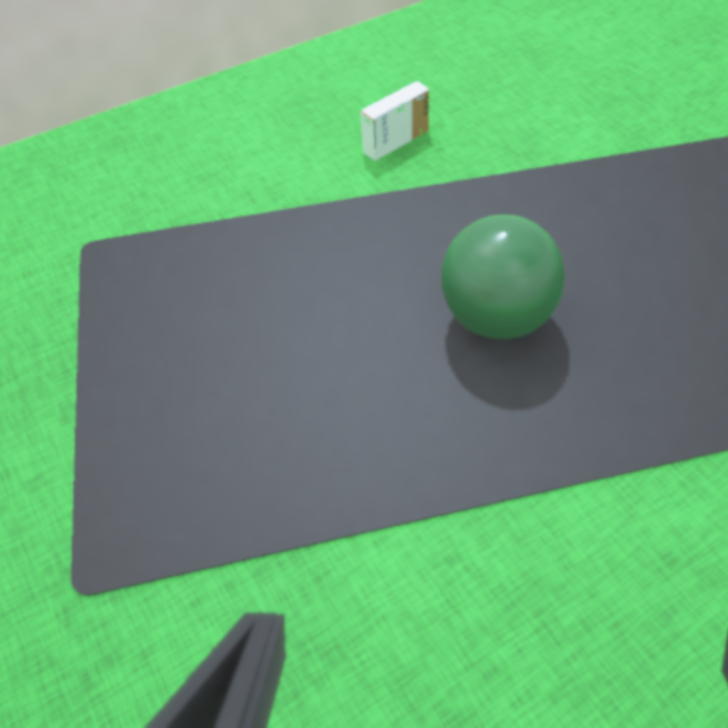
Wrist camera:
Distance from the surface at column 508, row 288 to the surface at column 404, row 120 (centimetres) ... 20cm
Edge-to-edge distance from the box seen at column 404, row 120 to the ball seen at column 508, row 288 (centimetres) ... 13cm
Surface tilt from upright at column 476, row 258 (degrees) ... 53°
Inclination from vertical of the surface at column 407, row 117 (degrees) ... 0°
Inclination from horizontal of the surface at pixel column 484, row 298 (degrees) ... 66°
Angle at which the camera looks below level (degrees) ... 52°
